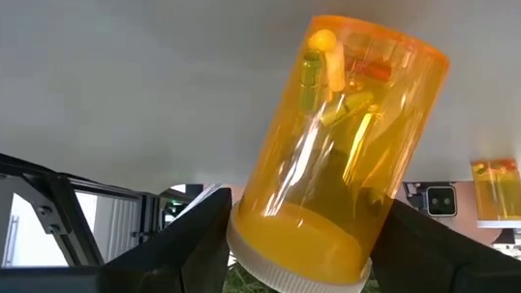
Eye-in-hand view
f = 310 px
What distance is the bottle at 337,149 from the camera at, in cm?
around 7.6cm
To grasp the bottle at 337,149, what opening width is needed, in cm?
around 3.7cm
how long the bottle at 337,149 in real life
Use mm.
around 68mm
